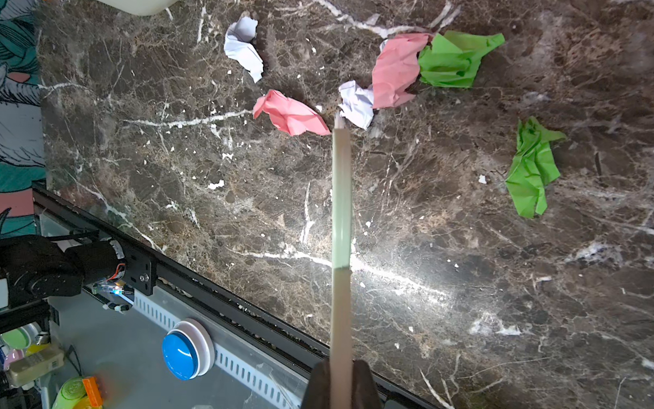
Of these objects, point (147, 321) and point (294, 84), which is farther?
point (147, 321)

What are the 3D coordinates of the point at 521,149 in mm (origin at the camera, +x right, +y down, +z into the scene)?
(156, -41, 213)

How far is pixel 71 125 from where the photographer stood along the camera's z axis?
0.525 metres

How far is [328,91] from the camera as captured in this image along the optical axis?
29.5 cm

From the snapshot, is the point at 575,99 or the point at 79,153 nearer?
the point at 575,99

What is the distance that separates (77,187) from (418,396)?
2.221ft

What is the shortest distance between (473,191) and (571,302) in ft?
0.387

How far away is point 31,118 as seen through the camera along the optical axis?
60.5cm

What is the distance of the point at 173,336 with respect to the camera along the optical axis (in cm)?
40.8

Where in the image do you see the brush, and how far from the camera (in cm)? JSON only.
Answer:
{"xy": [341, 189], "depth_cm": 9.8}

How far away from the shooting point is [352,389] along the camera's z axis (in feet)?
0.253

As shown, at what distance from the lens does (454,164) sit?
24.7 centimetres

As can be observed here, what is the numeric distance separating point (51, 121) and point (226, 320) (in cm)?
51.0

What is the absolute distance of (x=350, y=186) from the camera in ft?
0.324

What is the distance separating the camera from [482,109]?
0.766 ft

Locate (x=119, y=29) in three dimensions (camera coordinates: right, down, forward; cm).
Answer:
(-30.6, -24.1, 43.1)

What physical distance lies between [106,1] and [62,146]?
0.332 meters
